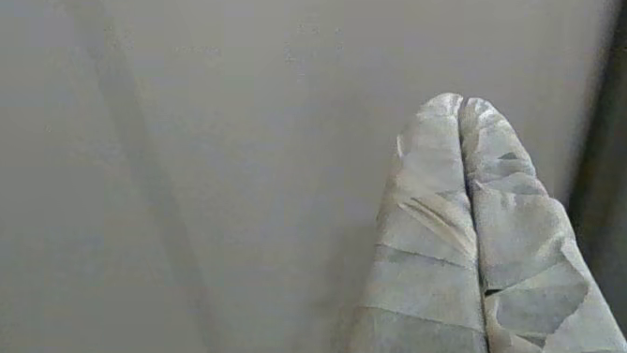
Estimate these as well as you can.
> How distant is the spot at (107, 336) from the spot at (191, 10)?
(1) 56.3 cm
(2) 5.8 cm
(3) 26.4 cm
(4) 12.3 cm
1
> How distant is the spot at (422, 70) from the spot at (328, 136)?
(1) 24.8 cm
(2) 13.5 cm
2
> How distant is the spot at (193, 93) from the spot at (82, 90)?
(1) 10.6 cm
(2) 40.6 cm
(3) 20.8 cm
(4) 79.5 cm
1
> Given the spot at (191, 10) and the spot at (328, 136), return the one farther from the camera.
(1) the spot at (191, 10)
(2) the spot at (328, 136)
2
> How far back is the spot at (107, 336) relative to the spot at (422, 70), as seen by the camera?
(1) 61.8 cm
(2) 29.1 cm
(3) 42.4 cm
2
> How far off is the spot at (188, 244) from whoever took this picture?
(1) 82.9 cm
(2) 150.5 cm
1
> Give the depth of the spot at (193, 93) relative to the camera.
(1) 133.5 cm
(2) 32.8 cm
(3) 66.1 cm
3
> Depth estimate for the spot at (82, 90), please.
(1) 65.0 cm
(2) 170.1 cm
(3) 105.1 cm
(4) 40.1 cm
1
